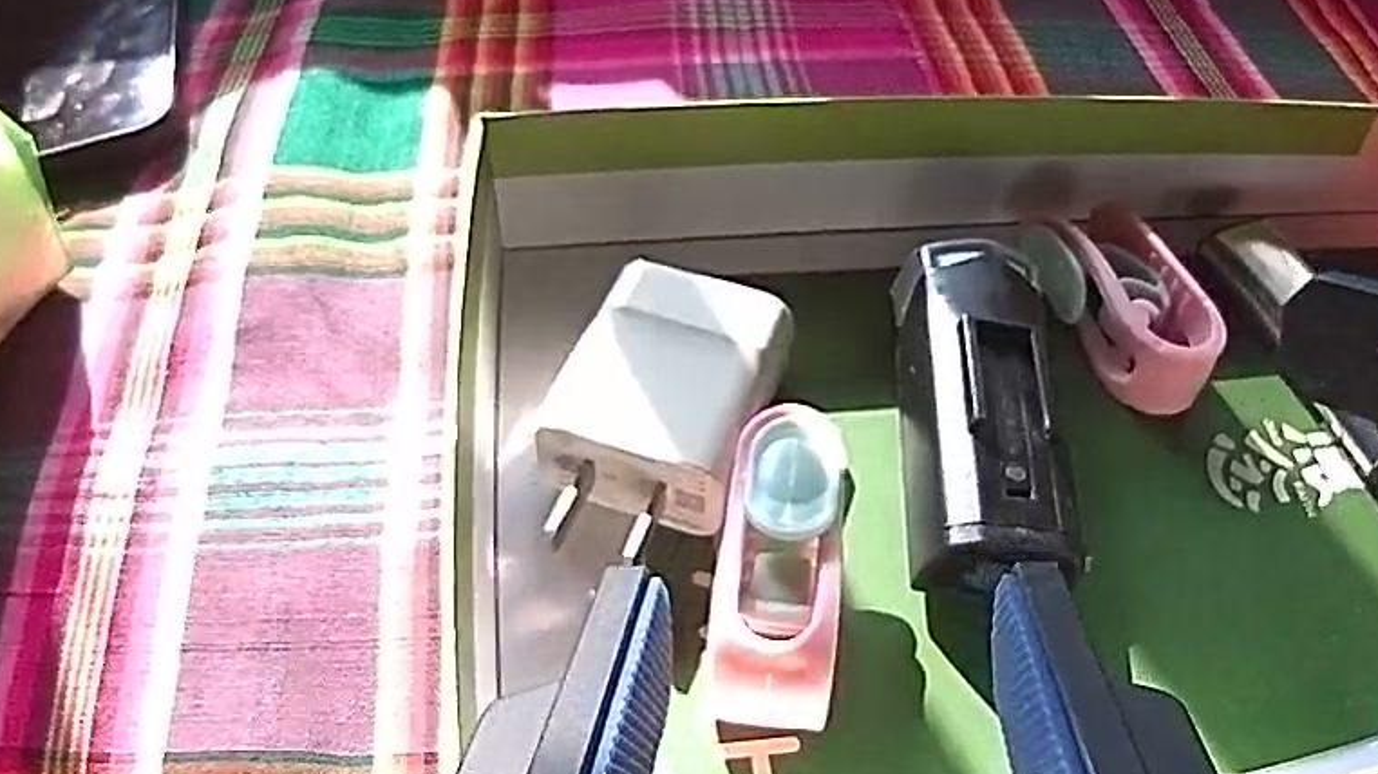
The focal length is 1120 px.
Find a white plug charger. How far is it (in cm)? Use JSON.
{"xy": [680, 357], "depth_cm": 18.4}
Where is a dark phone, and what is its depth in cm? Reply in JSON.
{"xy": [78, 6], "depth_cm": 26.2}
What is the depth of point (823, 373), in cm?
21.0
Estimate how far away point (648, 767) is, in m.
0.10
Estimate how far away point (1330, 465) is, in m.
0.21
